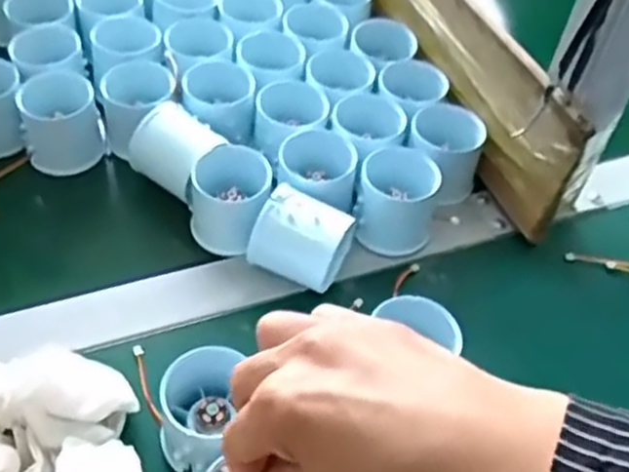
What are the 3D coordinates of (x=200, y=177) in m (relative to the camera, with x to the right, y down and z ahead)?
(-0.078, -0.039, 0.515)

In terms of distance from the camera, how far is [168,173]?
508 millimetres

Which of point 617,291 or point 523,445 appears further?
point 617,291

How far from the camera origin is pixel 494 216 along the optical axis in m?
0.550

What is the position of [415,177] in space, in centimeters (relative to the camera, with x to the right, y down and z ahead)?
(6.8, -4.0, 51.4)

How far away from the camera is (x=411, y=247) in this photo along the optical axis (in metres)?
0.521

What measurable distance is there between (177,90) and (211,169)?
2.87 inches

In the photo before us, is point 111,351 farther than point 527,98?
No

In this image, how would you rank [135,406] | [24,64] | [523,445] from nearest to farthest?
[523,445], [135,406], [24,64]

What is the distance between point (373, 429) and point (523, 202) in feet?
0.984

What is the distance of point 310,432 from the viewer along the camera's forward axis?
0.276 m

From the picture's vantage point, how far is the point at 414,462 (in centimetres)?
26.5

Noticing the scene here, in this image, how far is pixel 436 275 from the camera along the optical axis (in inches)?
20.18

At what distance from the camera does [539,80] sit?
49.0 cm

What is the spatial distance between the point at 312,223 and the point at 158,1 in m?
0.267

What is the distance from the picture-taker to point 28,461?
387 millimetres

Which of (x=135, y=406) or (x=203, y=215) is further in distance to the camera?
(x=203, y=215)

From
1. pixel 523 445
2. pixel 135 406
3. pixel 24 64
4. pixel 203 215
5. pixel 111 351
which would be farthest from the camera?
pixel 24 64

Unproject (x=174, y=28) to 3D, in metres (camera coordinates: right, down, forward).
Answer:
(-0.110, -0.162, 0.591)

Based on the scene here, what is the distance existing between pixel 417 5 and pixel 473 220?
0.184 m

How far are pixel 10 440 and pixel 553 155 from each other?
363 millimetres

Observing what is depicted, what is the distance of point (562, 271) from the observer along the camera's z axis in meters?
0.539

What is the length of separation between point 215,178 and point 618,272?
284 millimetres
